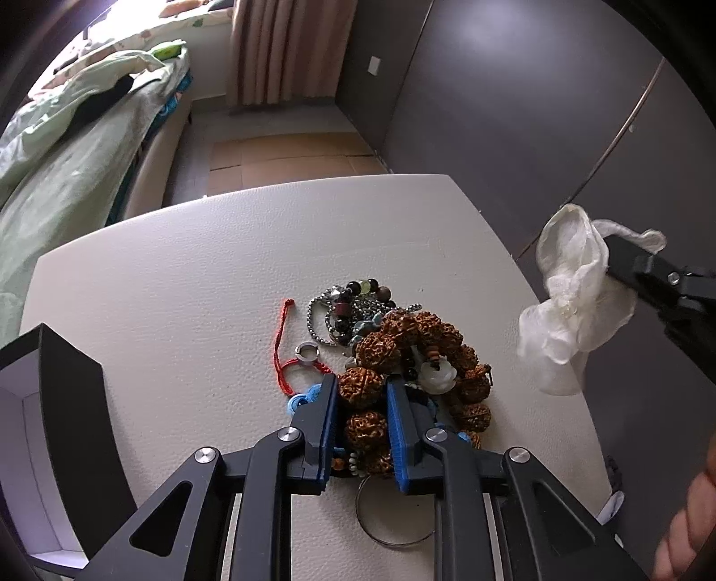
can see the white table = Y
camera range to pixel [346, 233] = 19 cm
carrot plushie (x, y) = no carrot plushie visible
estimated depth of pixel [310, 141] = 100 cm
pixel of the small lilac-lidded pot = no small lilac-lidded pot visible
